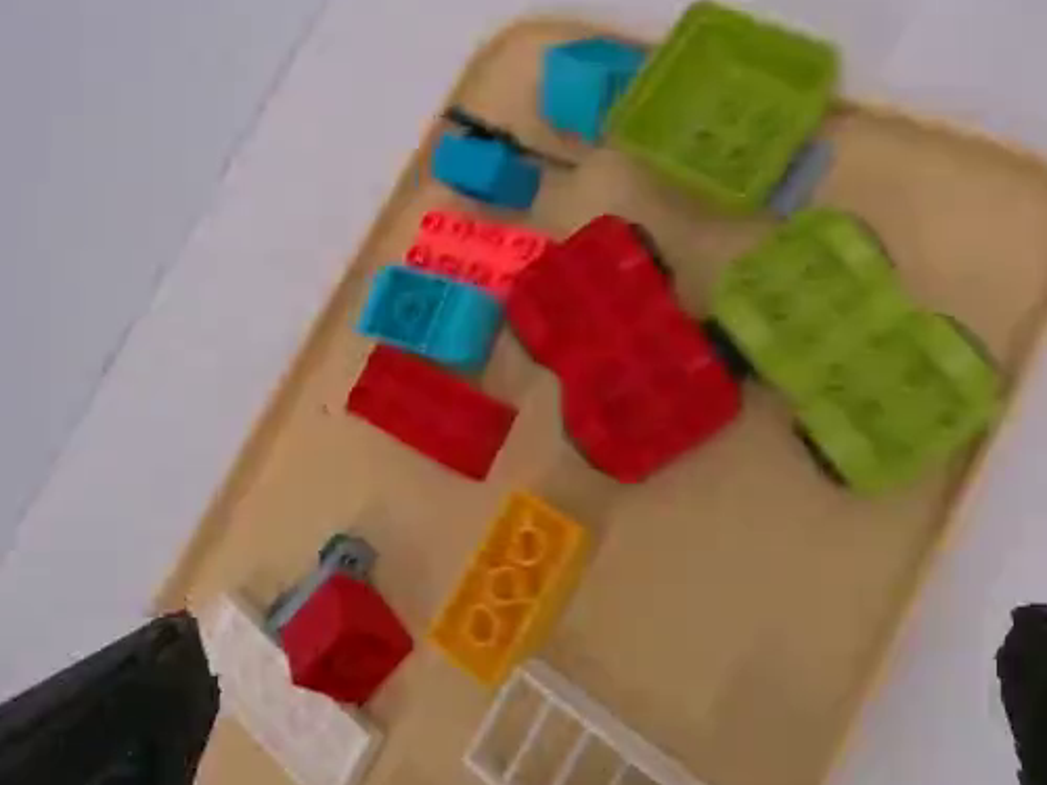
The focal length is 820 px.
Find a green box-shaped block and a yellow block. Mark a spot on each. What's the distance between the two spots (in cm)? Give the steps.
Green box-shaped block: pixel (723, 103), depth ≈ 30.4 cm
Yellow block: pixel (511, 587), depth ≈ 29.6 cm
Gap across the image ≈ 19.4 cm
Depth gap = 30.4 − 29.6 = 0.8 cm
Straight-line distance = √(gap across the image² + depth gap²) = √(19.4² + 0.8²) = 19.4 cm
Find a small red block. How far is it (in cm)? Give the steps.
Location: (344, 639)
Edges: (302, 608), (384, 679)
Size in the image = √((384 − 302)² + (679 − 608)²) = 108 px
Physical size ≈ 4.2 cm
Depth = focal length × physical size / size in the image = 820 × 4.2 / 108 = 31.9 cm
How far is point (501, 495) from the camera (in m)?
0.33
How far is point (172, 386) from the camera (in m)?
0.41
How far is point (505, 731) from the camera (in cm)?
29.3
